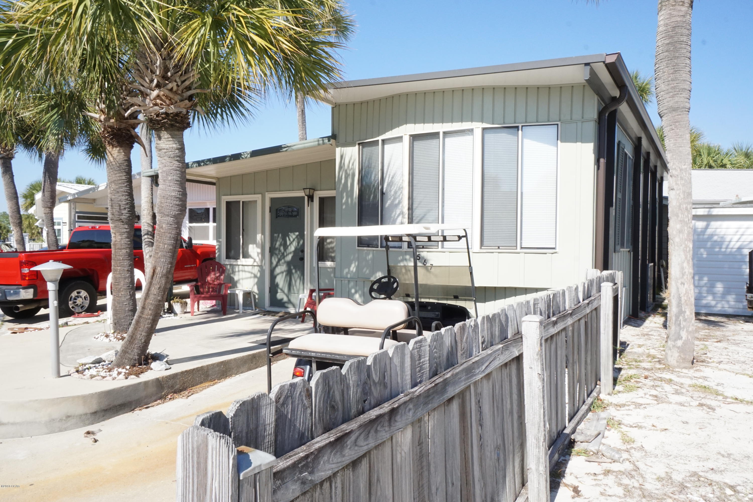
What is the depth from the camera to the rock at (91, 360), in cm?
578.5
